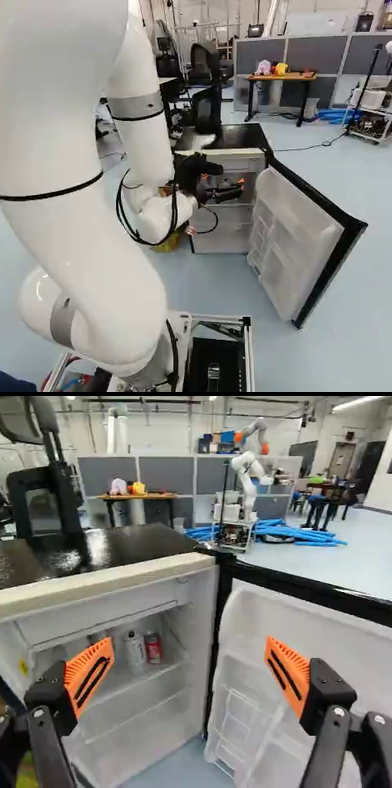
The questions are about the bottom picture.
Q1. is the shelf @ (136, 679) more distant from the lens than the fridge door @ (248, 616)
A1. yes

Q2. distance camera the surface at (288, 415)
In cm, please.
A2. Looks like 612.6 centimetres.

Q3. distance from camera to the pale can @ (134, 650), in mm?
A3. Around 554 millimetres.

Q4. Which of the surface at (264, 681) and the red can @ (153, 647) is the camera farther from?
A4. The red can @ (153, 647) is deeper.

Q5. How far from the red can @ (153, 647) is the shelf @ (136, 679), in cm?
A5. Estimated: 10.5 centimetres.

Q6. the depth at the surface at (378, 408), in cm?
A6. Close to 580.5 centimetres.

